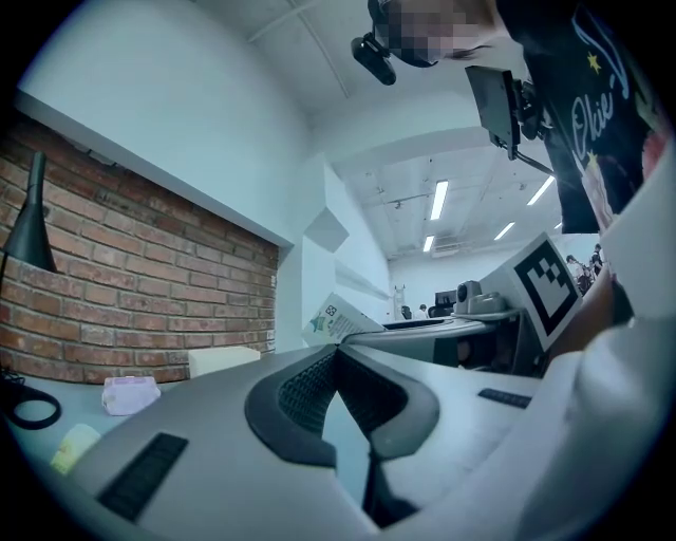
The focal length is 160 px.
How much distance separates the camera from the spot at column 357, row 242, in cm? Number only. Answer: 231.7
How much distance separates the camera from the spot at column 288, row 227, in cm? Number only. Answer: 89.8
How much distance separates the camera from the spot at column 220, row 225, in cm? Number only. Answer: 62.1
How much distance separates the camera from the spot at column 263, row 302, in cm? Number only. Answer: 78.9
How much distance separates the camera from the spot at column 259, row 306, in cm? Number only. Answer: 75.7
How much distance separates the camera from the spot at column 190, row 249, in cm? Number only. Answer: 48.7
